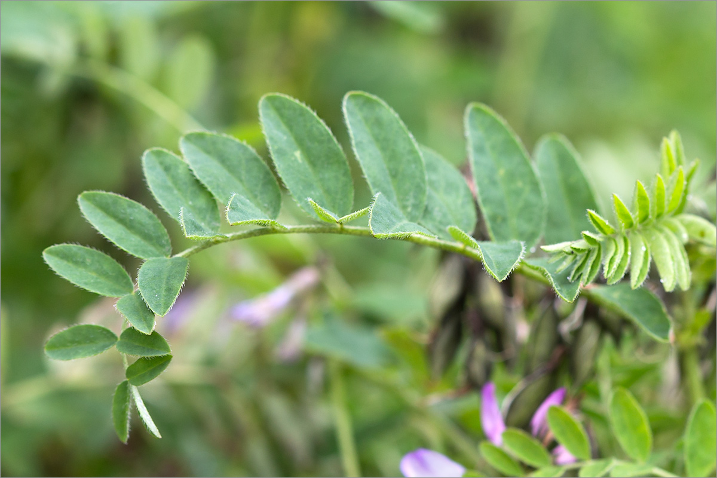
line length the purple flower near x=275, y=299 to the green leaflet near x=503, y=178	4.4 centimeters
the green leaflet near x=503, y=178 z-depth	12.5 centimeters
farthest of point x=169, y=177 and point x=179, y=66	Point x=179, y=66
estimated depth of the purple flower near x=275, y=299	15.4 centimeters
